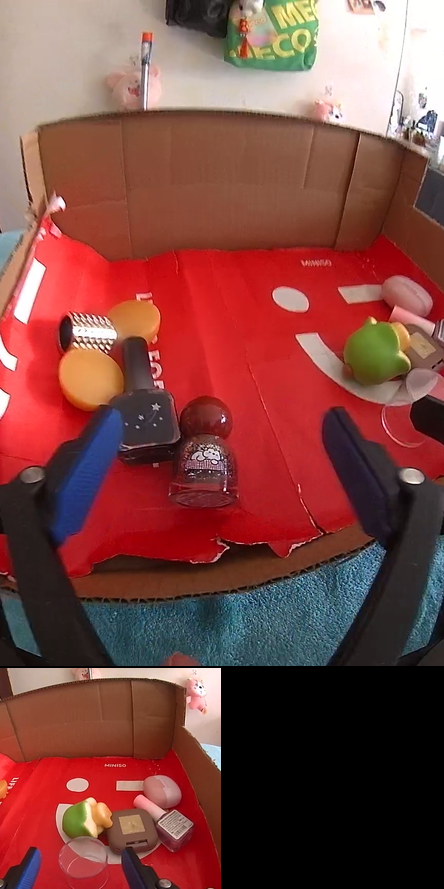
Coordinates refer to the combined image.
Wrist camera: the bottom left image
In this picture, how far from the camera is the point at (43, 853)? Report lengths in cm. 15.0 cm from the camera.
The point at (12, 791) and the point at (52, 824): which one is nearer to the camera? The point at (52, 824) is closer to the camera.
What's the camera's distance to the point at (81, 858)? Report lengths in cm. Maybe 11.3 cm.
